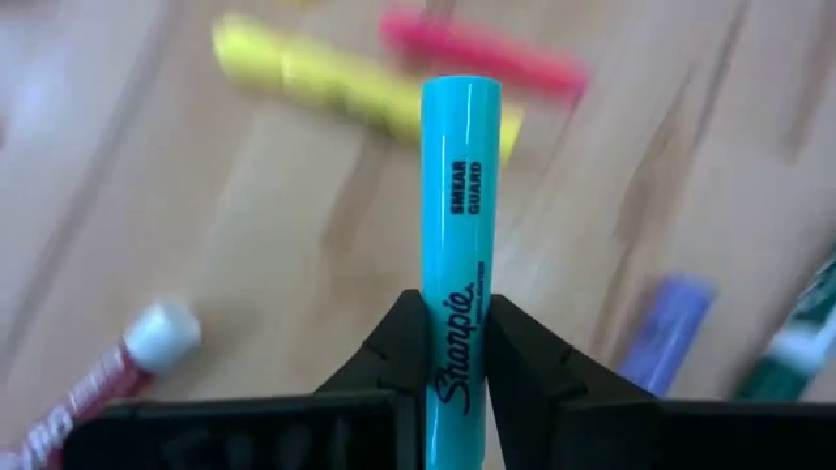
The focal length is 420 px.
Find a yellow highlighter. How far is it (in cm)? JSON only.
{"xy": [274, 60], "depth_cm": 15.7}
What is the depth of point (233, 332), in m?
0.161
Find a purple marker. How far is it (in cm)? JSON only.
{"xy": [686, 293], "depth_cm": 15.7}
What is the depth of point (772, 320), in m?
0.173
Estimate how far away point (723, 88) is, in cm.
18.2
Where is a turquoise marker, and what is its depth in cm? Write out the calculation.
Position in the image: (460, 98)
Edges: (422, 272), (490, 272)
Apparent size = 490 − 422 = 68 px
Actual size ≈ 1.5 cm
Depth = focal length × actual size / apparent size = 420 × 1.5 / 68 = 9.3 cm
